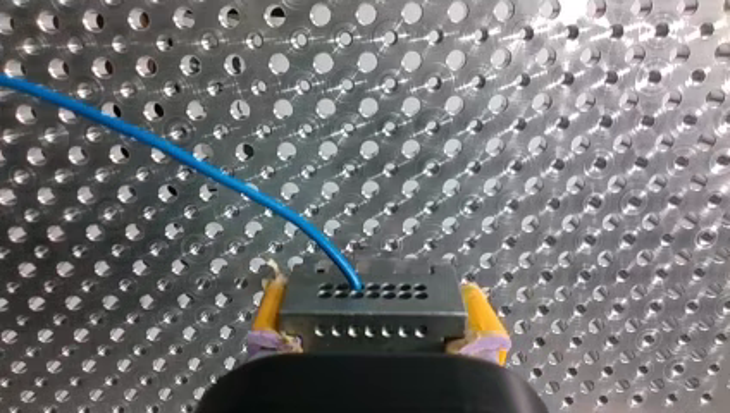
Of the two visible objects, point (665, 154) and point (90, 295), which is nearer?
point (665, 154)

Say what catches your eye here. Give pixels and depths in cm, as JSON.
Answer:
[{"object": "perforated tabletop", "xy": [558, 129], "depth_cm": 24.6}, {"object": "black connector", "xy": [371, 315], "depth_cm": 14.8}]

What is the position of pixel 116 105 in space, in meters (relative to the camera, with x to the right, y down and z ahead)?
(-0.118, -0.054, 0.245)

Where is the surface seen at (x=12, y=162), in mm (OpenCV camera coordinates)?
(-171, -28, 251)

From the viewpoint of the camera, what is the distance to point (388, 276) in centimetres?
16.0

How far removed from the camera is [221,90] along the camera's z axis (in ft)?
0.788

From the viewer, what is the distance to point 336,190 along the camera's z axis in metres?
0.257

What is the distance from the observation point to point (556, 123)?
0.246 m

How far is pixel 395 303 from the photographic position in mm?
150

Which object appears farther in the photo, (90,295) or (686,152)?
(90,295)

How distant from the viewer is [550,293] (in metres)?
0.276

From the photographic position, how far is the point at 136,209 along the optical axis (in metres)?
0.259

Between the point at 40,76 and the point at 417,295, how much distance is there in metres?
0.204

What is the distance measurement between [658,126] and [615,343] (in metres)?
0.120

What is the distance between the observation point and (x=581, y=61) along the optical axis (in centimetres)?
23.6

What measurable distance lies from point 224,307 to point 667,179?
0.767ft

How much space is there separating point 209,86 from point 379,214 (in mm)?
101

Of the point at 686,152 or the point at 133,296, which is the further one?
the point at 133,296
